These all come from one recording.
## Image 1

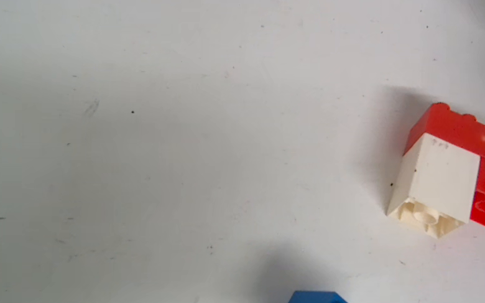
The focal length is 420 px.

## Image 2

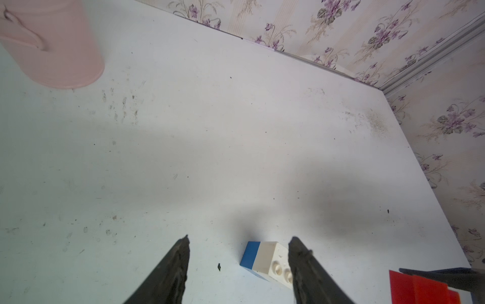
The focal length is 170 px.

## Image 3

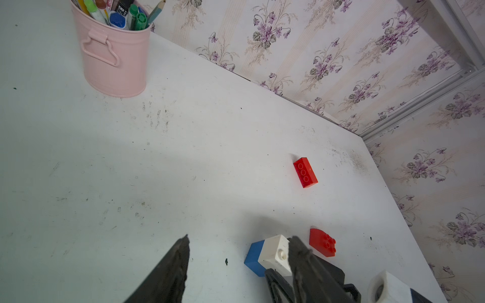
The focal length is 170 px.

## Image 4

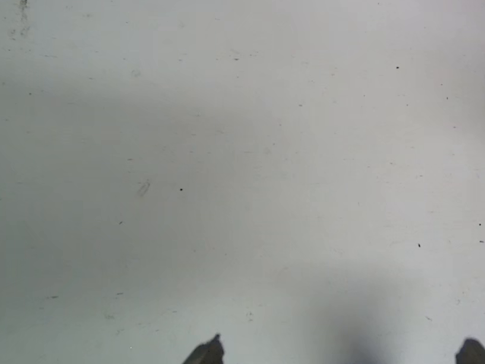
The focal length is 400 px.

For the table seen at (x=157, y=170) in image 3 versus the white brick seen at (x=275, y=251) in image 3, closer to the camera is the white brick.
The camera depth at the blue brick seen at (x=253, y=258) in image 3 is 0.25 m.
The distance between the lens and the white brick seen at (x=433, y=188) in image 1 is 0.22 m.
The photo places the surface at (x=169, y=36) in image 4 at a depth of 0.25 m.
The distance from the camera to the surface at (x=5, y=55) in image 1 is 0.19 m.
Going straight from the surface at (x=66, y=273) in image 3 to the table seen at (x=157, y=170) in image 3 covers 0.14 m.
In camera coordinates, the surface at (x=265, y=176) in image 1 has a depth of 0.22 m.
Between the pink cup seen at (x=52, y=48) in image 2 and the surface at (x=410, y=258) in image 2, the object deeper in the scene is the surface at (x=410, y=258) in image 2.
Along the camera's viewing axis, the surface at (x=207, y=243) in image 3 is 0.25 m out.
